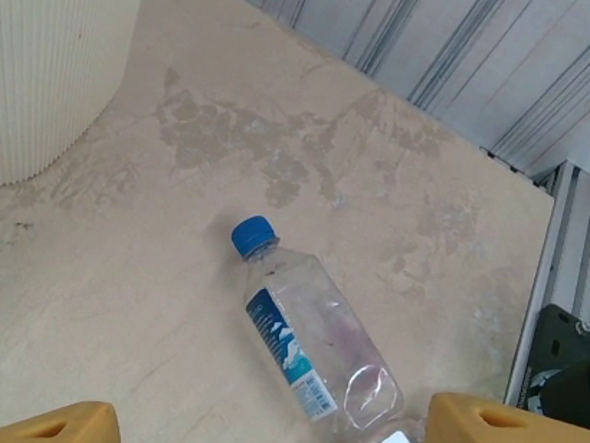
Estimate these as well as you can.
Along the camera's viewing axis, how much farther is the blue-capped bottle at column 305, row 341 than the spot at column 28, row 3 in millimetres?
Roughly 83 millimetres.
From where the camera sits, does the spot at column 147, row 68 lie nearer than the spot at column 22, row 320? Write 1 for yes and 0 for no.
0
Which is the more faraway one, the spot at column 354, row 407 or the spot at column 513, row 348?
It would be the spot at column 513, row 348.
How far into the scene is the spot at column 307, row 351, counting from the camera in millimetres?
360 millimetres.
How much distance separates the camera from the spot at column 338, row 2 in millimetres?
I'd say 649 millimetres.
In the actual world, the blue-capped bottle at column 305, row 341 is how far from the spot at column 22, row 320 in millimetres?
Straight line: 185 millimetres.
